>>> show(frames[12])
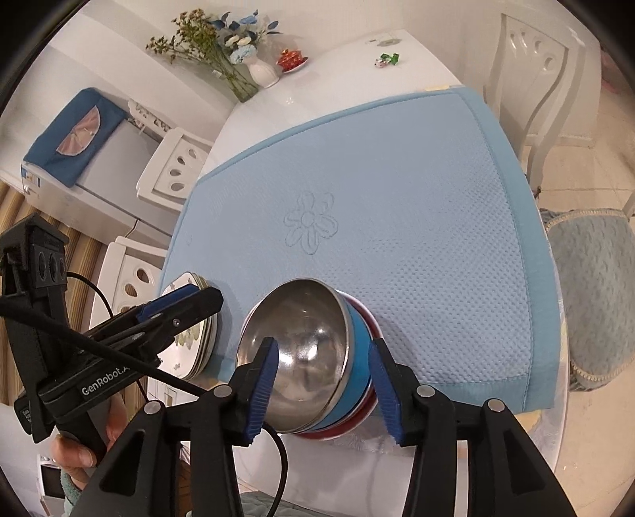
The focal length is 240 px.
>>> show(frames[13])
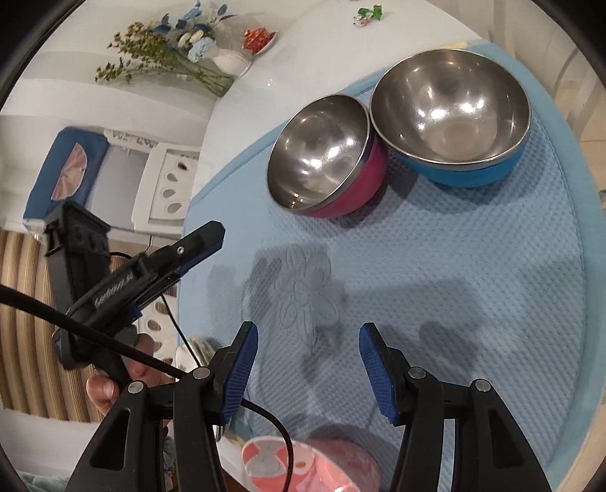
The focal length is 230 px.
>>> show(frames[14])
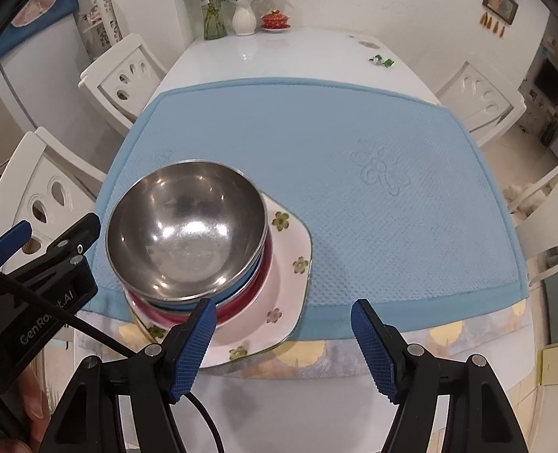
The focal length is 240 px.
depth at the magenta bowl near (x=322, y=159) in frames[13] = 21.8 centimetres
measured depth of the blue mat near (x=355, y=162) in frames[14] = 33.8 centimetres
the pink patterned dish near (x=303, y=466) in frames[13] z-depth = 19.3 centimetres
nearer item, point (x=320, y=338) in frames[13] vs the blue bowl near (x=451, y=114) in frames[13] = the blue bowl near (x=451, y=114) in frames[13]
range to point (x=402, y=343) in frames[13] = 17.0 centimetres
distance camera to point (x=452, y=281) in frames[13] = 14.8 centimetres
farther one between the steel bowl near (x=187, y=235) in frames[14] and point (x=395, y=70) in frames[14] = point (x=395, y=70) in frames[14]
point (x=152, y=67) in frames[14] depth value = 58.1 centimetres
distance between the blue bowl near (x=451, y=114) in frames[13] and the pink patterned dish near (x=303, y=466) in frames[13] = 38.1 centimetres
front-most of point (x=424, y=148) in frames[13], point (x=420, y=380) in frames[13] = point (x=420, y=380) in frames[13]
